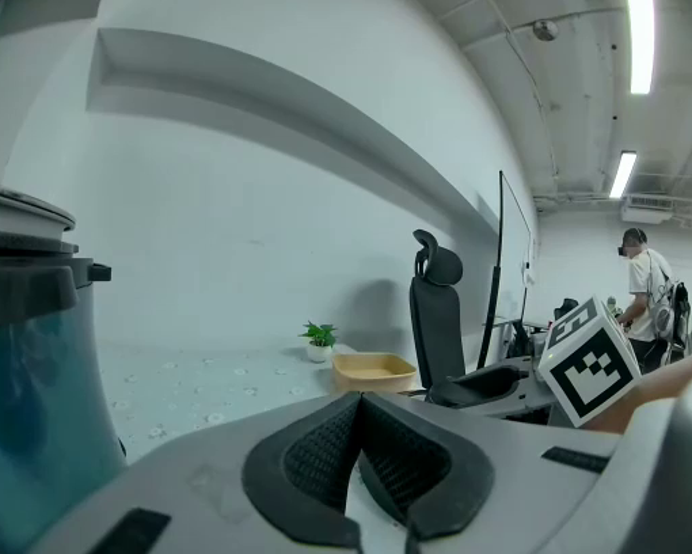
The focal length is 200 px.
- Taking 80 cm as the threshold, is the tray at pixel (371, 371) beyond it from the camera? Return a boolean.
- false
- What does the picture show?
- A gripper's view of a table with a potted plant and a shallow container in a white room, with a person in the background.
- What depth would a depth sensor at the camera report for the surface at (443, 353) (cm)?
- Close to 54.2 cm.
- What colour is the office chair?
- Black.
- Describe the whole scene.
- A dark, textured gripper is in the foreground, facing a table with a patterned pale cover that holds a small potted plant and a yellowish tray. A blue-green container stands on the left, and a black office chair and a cube with black-and-white markers are on the right. In the background, a person wearing a headset and a backpack stands in a white room with ceiling lights.
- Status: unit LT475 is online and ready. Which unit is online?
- The unit online is LT475.
